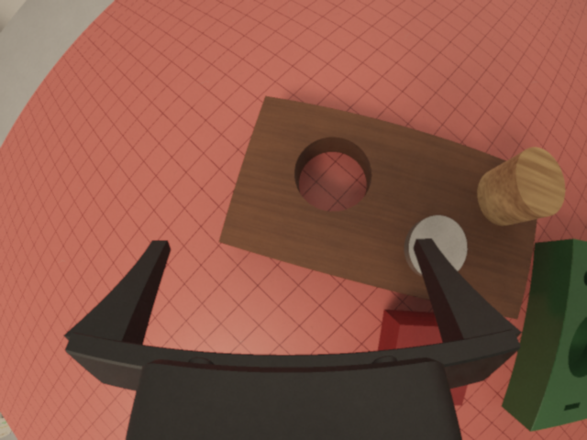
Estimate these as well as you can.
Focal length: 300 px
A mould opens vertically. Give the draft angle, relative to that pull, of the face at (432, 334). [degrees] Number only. 90
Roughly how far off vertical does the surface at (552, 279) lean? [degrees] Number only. 0
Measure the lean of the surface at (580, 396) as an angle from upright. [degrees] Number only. 90
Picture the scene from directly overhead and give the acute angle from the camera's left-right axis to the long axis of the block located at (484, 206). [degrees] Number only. 16
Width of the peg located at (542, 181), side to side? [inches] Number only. 1.4
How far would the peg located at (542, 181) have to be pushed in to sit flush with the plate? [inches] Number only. 1.7
